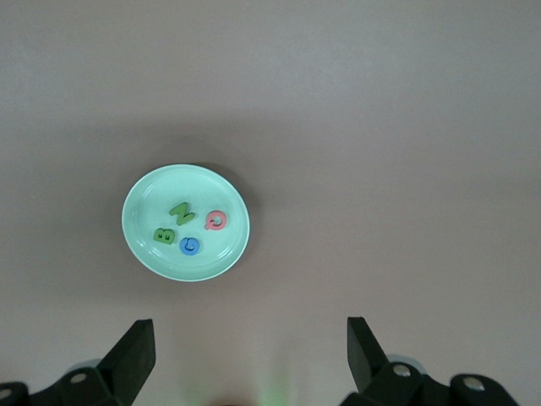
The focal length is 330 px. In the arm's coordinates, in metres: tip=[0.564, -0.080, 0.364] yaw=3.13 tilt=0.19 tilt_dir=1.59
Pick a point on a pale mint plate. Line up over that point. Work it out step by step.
Pale mint plate: pixel (184, 216)
Going straight down, the gripper lands at: (261, 171)
Error right in the image ≈ -0.125 m
Error up in the image ≈ -0.070 m
Image right, in the arm's axes = (cos(yaw), sin(yaw)) = (cos(3.13), sin(3.13)) = (-1.000, 0.012)
Image up, in the arm's axes = (-sin(yaw), cos(yaw)) = (-0.012, -1.000)
Move = error right × image right + error up × image up = -0.125 × (-1.000, 0.012) + (-0.070) × (-0.012, -1.000) = (0.126, 0.069) m
Target = tip + move = (0.564, -0.080) + (0.126, 0.069) = (0.690, -0.011) m
Length of the move = √(0.126² + 0.069²) = 0.144 m
Lined up before moving (within 0.02 m)? 0.144 ≥ 0.02, so no
